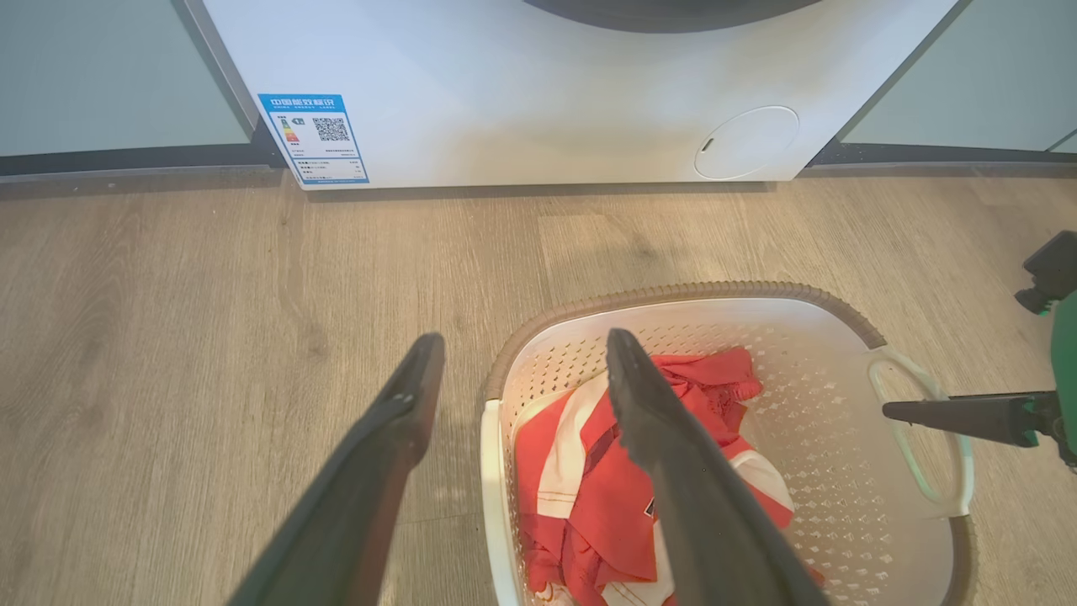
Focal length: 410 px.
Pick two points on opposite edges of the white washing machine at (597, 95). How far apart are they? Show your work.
Actual span ≈ 60.1 cm
Endpoints: (237, 95), (873, 95)
Span in pixels = 873 - 237 = 636 px
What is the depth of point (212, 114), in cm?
34.8
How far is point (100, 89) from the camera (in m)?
0.308
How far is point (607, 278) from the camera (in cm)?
46.4
